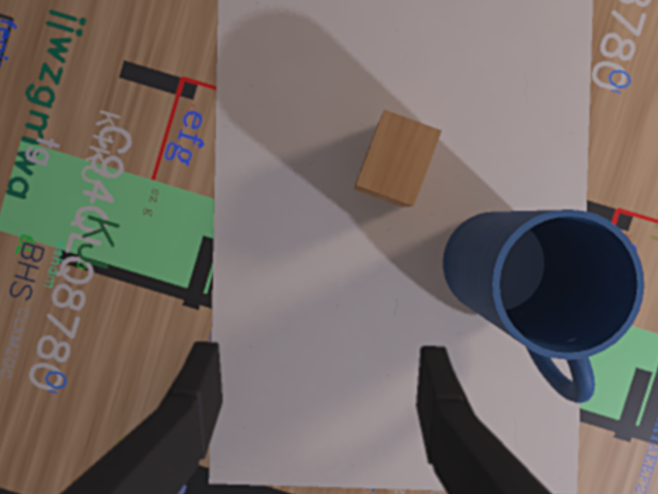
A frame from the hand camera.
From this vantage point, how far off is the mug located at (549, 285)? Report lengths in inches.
13 in.

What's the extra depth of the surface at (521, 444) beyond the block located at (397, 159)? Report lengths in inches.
2 in.

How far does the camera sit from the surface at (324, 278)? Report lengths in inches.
13 in.

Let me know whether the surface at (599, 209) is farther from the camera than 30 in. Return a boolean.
False

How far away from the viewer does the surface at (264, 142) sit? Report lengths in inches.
13 in.

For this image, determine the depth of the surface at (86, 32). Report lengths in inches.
13 in.

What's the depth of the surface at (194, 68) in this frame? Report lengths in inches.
13 in.

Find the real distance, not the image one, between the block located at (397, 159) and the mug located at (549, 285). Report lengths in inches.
5 in.

